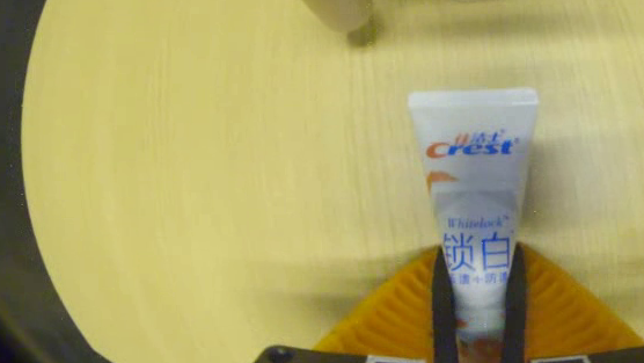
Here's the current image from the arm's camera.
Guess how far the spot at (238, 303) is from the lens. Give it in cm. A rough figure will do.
Roughly 21 cm
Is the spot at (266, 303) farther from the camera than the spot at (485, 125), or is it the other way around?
The spot at (266, 303)
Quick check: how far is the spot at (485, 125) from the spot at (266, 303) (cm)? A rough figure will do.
Roughly 16 cm
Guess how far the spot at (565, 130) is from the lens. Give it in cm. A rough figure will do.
Roughly 13 cm
